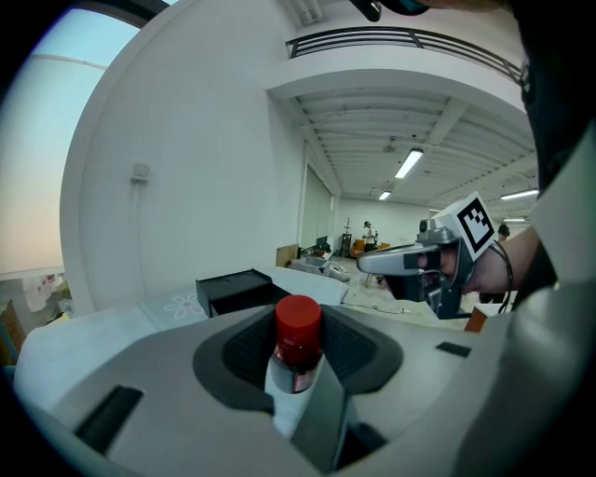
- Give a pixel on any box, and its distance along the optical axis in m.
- [240, 291], 0.40 m
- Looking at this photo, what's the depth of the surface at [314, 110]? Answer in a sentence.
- It's 1.48 m away.
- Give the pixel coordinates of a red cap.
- [298, 321]
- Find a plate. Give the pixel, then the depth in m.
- I don't see a plate.
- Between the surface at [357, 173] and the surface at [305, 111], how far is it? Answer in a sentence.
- I'd say 2.25 m.
